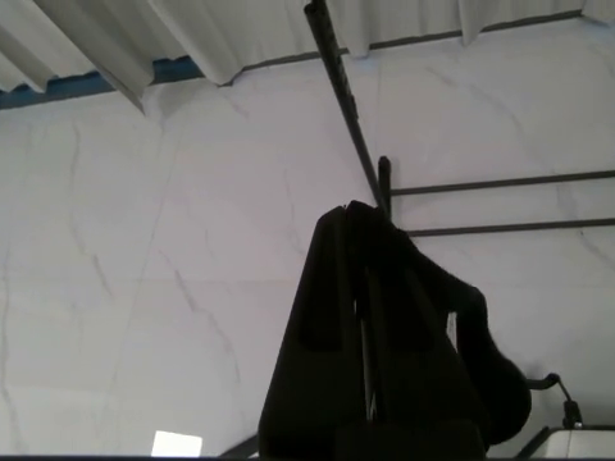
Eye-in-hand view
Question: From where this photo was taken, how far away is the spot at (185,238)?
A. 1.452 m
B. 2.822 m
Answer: A

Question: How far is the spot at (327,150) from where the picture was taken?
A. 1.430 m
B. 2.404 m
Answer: A

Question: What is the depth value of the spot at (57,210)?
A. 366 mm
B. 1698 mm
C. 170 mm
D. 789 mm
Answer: B

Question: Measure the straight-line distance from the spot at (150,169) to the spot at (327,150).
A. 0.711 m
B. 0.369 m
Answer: A

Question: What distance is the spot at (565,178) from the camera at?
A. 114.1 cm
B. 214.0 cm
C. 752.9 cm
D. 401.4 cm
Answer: A

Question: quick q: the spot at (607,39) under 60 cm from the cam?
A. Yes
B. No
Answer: B

